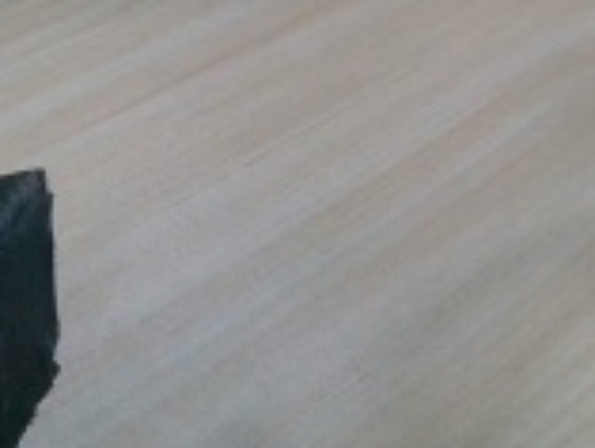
Q: The surface at (x=164, y=354) and the surface at (x=263, y=191): how much farther off is the second one?
A: 2.3 cm.
Q: The surface at (x=134, y=225) and the surface at (x=536, y=5): how much farther off is the second one?
Options: 17.3 cm | 8.4 cm | 5.9 cm | 12.0 cm
A: 5.9 cm
Q: The surface at (x=89, y=252) and the surface at (x=475, y=74): how much farther off is the second one?
Options: 2.4 cm | 15.6 cm | 8.3 cm | 4.4 cm
A: 4.4 cm
Q: Estimate depth: the surface at (x=498, y=85).
Options: 10.7 cm | 5.7 cm | 19.9 cm | 37.0 cm
A: 19.9 cm
